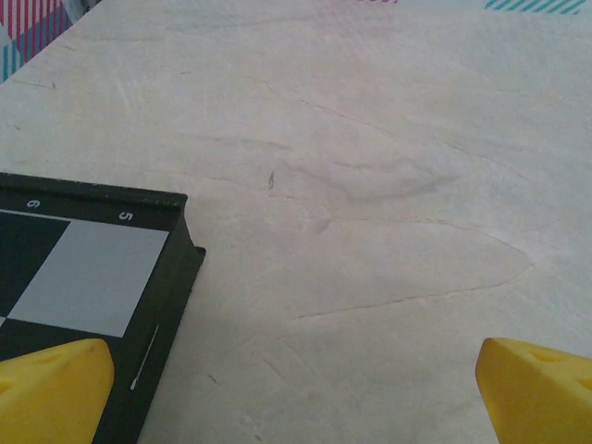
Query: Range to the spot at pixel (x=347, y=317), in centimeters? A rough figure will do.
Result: It's roughly 16 cm from the lens.
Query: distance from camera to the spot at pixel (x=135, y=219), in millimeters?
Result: Maybe 138 mm.
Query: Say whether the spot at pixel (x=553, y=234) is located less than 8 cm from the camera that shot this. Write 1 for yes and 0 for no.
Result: 0
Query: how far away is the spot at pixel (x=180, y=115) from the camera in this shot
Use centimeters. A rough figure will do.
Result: The depth is 24 cm.
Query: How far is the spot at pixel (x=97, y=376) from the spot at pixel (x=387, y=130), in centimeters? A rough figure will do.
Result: About 21 cm apart.
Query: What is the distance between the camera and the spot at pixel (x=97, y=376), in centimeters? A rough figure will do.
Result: 9 cm or so.
